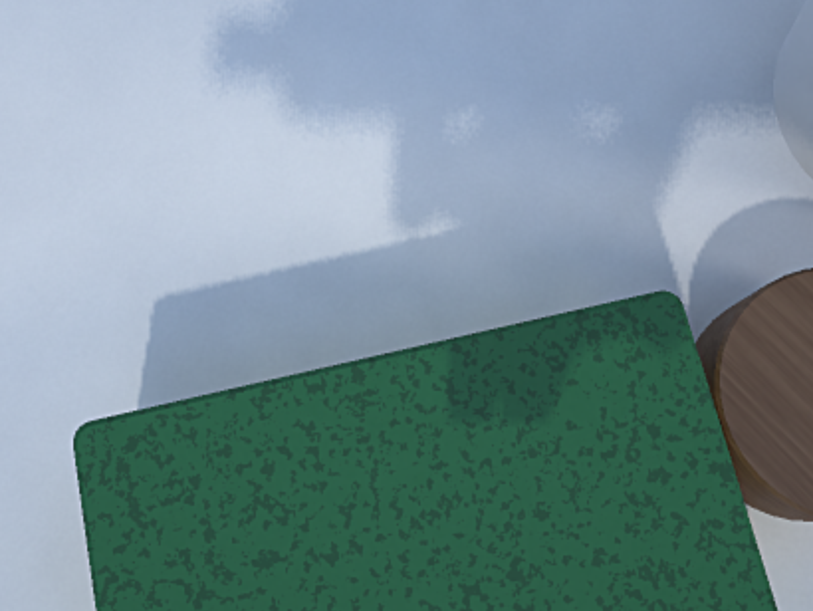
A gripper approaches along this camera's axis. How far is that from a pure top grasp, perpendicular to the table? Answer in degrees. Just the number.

12

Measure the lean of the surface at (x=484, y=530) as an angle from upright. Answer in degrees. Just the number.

90

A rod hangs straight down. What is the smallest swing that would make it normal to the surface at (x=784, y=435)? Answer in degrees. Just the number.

0

